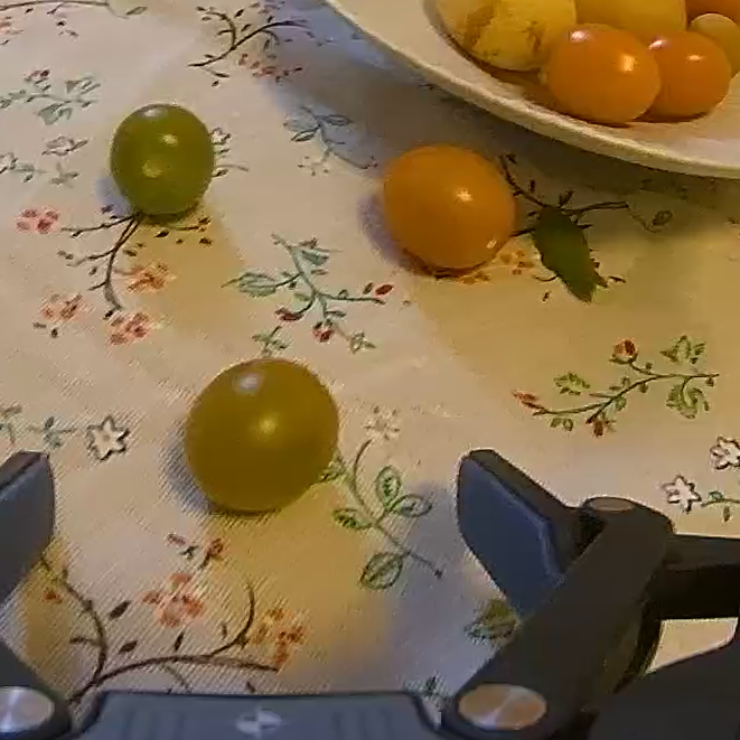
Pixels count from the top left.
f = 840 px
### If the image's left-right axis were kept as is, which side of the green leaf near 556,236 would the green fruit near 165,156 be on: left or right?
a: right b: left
b

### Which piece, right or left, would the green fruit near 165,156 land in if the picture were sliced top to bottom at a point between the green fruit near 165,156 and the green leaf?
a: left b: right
a

